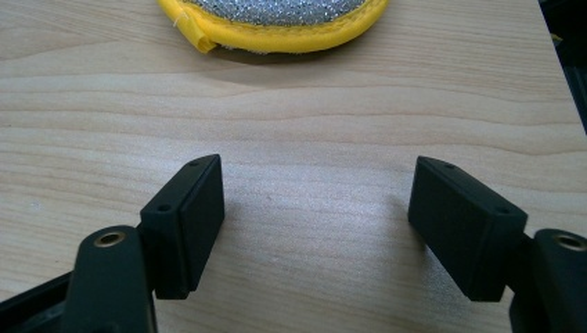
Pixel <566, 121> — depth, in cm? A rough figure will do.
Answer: 13
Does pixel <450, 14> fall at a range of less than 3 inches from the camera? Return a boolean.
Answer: False
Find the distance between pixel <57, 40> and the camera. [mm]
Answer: 147
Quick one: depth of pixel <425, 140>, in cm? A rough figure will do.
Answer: 12
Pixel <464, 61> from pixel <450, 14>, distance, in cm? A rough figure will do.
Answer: 3
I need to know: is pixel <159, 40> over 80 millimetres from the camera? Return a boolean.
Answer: True
